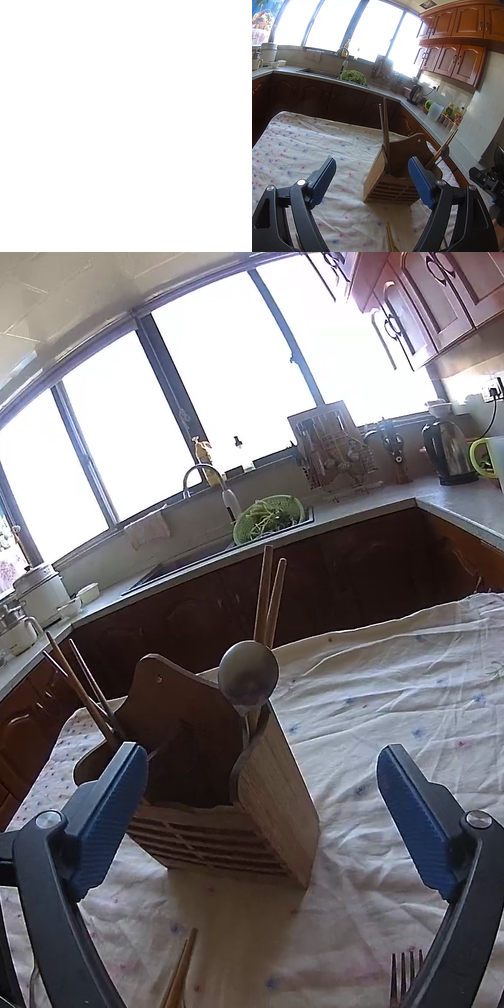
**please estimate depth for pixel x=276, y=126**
Maybe 318 millimeters.

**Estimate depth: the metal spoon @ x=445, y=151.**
248 millimeters, roughly.

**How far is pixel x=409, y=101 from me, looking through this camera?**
1346 millimeters or so.

